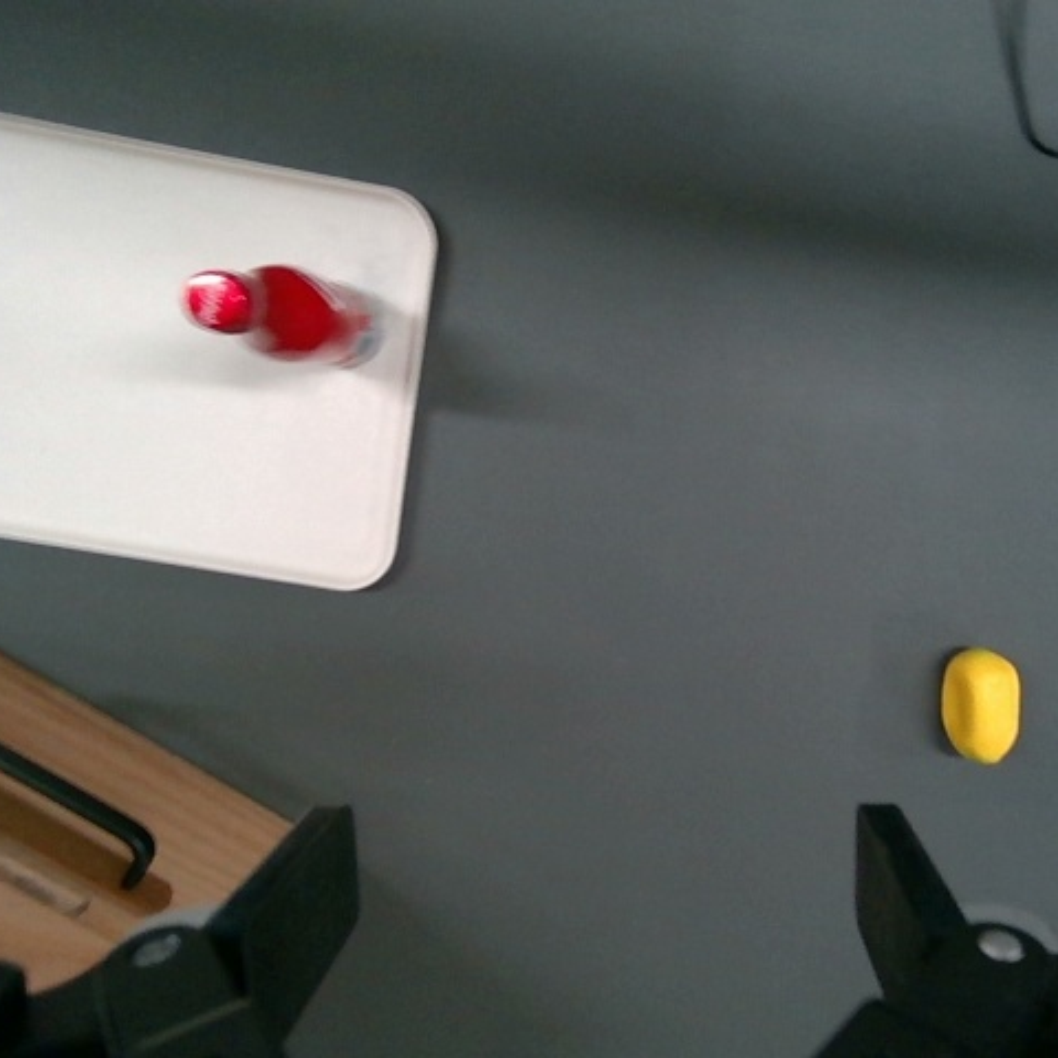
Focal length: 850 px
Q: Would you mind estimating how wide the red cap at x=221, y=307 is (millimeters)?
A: 31
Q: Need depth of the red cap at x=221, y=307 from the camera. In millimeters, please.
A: 394
